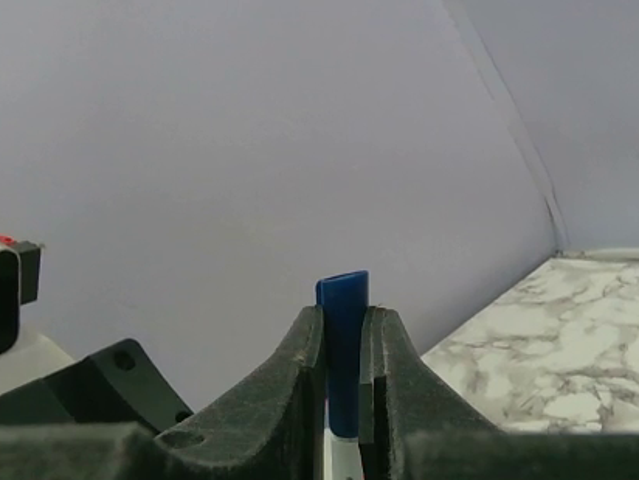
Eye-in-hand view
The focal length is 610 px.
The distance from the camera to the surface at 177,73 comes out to 0.701m.
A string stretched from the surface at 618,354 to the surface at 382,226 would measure 0.332m.
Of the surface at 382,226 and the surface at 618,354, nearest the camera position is the surface at 618,354.
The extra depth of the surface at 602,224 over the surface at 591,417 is 0.291m.
